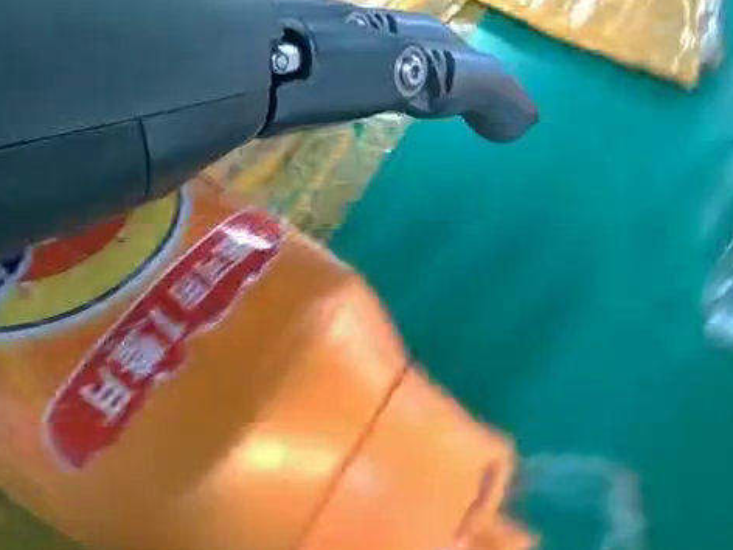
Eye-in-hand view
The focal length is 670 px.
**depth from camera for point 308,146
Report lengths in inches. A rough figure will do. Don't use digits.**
nine inches

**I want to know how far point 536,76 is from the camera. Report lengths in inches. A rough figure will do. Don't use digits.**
eleven inches

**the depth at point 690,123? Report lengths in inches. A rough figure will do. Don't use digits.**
eleven inches

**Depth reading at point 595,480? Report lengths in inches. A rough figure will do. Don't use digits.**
seven inches

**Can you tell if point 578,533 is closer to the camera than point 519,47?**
yes

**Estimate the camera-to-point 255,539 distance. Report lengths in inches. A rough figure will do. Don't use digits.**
four inches

